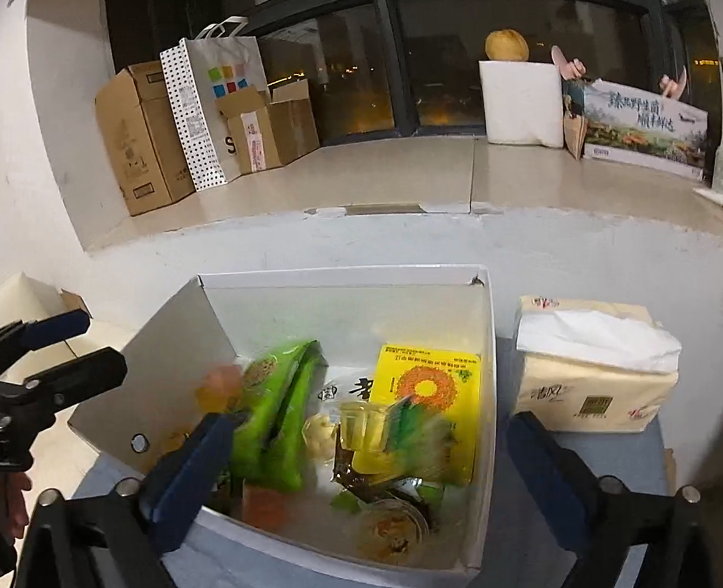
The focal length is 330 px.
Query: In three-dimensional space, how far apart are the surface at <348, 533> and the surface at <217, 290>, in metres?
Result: Around 0.261 metres.
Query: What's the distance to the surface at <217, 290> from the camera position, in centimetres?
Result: Close to 32.5 centimetres.
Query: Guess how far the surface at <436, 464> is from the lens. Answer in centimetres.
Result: Depth: 19.8 centimetres.
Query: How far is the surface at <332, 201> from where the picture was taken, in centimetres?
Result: Depth: 40.6 centimetres.
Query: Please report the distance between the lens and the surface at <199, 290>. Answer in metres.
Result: The depth is 0.327 metres.
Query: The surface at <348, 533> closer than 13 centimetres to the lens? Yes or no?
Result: No.
